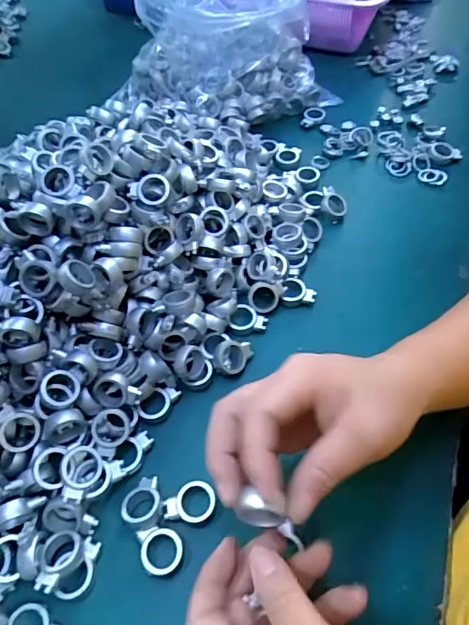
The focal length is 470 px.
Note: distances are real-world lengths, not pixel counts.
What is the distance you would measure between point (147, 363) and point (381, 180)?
0.32 m

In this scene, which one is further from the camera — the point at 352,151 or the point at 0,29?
the point at 0,29

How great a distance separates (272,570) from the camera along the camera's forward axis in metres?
0.24

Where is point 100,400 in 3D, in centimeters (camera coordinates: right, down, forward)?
(-9.7, 6.3, 34.6)

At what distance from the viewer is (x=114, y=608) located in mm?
291

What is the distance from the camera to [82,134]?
0.42 metres

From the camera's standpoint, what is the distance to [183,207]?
1.306 ft

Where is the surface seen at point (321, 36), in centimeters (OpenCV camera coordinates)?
(11.2, -35.5, 58.8)

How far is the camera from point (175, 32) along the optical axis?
46.5 cm

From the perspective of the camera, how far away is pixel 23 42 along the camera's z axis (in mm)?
705

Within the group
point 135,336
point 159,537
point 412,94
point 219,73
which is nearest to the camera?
point 159,537

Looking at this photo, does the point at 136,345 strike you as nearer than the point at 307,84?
Yes

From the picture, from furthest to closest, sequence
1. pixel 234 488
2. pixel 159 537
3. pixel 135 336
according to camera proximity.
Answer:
pixel 135 336 > pixel 159 537 > pixel 234 488

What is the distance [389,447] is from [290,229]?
0.23 metres

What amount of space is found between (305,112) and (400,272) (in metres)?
0.25

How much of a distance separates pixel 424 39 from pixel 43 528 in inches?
27.96

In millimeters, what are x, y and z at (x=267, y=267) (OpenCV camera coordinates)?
(29, -39, 403)

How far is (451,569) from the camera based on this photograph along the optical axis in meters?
0.30

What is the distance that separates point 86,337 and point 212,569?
18.1 cm

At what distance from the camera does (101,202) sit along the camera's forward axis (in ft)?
1.13

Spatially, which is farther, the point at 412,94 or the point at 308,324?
the point at 412,94

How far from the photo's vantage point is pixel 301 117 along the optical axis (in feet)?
1.86

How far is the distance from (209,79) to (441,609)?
50.8cm
